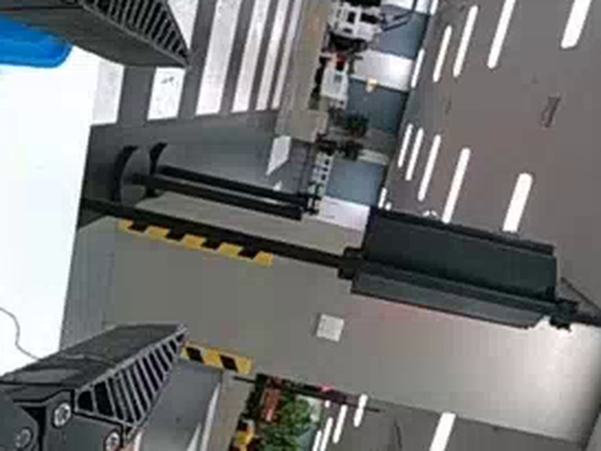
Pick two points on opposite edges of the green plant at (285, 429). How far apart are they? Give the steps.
Real size ≈ 72.7 cm
Opposite edges: (267, 428), (307, 431)
Size in pixels = √((307 − 267)² + (431 − 428)²) = 40 px
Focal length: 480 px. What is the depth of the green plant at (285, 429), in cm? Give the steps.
Distance from the camera = focal length × real size ÷ size in pixels = 480 × 72.7 ÷ 40 = 872.4 cm
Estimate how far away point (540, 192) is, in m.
3.896
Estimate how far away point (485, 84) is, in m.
6.232
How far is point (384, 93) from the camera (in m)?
10.548
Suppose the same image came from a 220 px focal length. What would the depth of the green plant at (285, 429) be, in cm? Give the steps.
Distance from the camera = focal length × real size ÷ size in pixels = 220 × 72.7 ÷ 40 = 399.9 cm
